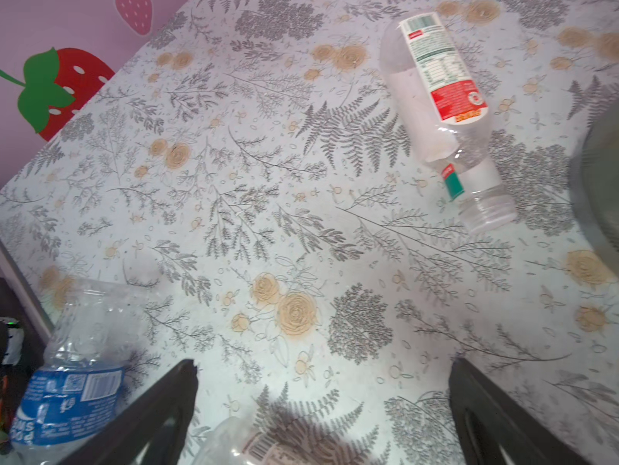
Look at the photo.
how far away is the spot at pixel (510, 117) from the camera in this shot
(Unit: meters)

Estimated at 0.26 meters.

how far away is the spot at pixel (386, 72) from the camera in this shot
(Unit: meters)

Estimated at 0.27 meters.

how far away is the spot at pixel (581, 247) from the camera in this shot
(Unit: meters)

Estimated at 0.21 meters.

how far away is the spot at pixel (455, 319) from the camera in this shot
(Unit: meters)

Estimated at 0.22 meters.

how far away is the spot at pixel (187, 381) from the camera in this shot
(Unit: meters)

Estimated at 0.09 meters.

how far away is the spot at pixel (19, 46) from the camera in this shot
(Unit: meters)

Estimated at 0.42 meters.

